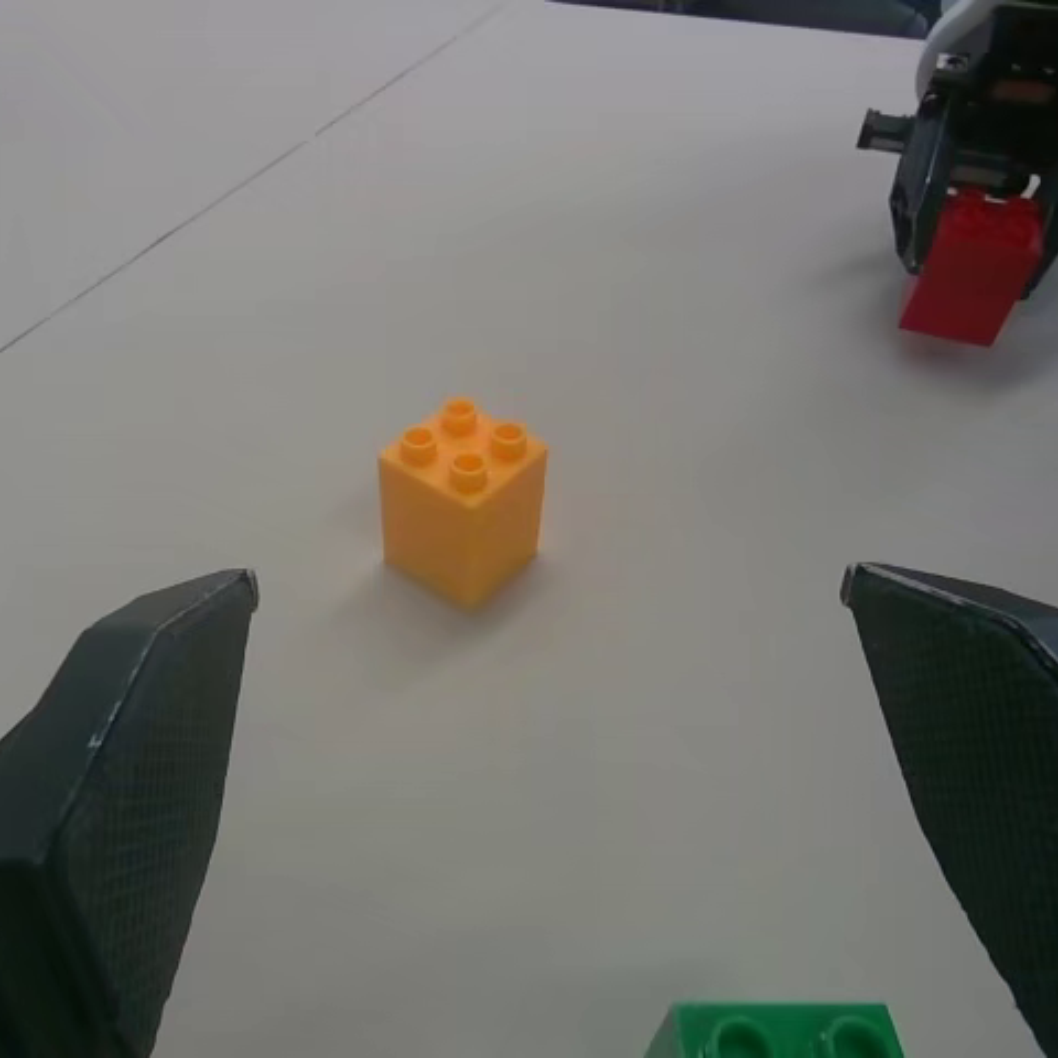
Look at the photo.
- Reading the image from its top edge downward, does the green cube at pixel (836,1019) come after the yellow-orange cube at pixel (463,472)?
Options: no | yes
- yes
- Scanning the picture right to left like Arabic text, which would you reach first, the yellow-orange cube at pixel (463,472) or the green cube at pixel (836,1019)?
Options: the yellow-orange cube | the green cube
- the green cube
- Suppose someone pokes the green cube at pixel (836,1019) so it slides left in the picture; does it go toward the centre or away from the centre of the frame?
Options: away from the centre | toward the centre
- toward the centre
